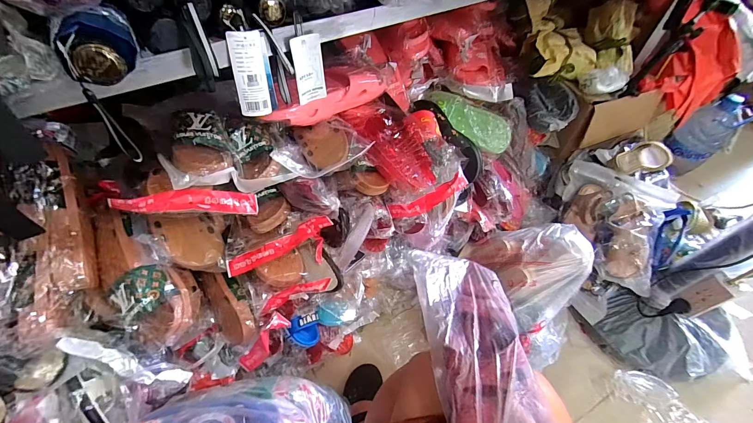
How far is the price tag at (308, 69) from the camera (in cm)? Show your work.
Endpoints: (303, 34), (314, 100)
Physical size ≈ 8.9 cm
Size in pixels = √((314 − 303)² + (100 − 34)²) = 67 px
Focal length ≈ 330 px
Distance from the camera = focal length × physical size ÷ size in pixels = 330 × 8.9 ÷ 67 = 43.8 cm
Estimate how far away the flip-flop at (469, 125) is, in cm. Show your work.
Endpoints: (431, 90), (506, 150)
Physical size ≈ 26.9 cm
Size in pixels = √((506 − 431)² + (150 − 90)²) = 96 px
Distance from the camera = focal length × physical size ÷ size in pixels = 330 × 26.9 ÷ 96 = 92.5 cm
